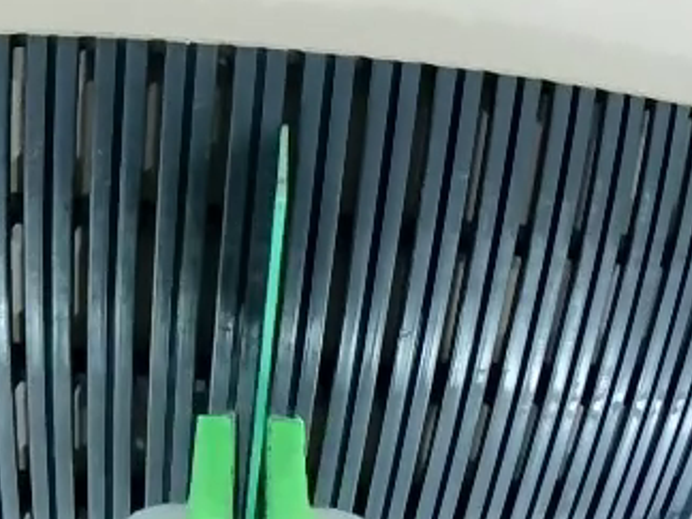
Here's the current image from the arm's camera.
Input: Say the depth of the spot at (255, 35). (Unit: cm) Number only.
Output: 18.5
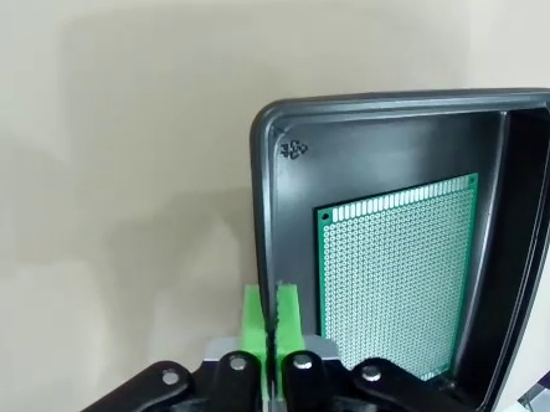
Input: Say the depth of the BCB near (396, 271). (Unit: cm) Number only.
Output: 17.4
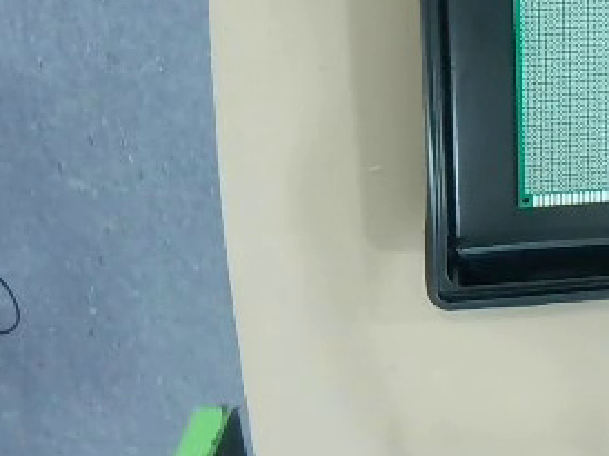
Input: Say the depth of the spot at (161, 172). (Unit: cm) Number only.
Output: 129.4
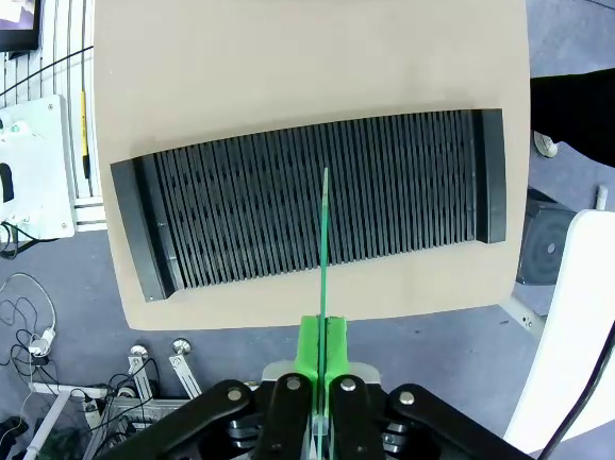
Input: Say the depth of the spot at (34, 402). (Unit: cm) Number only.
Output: 154.2
